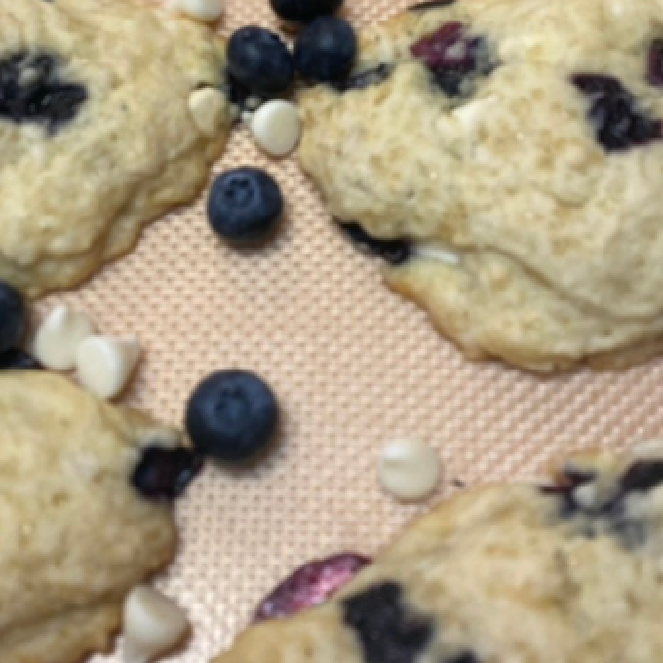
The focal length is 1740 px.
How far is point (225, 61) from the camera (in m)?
0.274
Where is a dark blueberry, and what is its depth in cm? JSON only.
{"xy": [28, 92], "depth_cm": 25.9}
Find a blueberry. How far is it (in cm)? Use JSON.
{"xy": [231, 416], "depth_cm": 24.3}
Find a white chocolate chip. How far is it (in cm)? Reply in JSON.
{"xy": [151, 626], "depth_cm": 23.7}
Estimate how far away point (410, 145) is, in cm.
25.5
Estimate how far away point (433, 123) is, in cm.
25.4
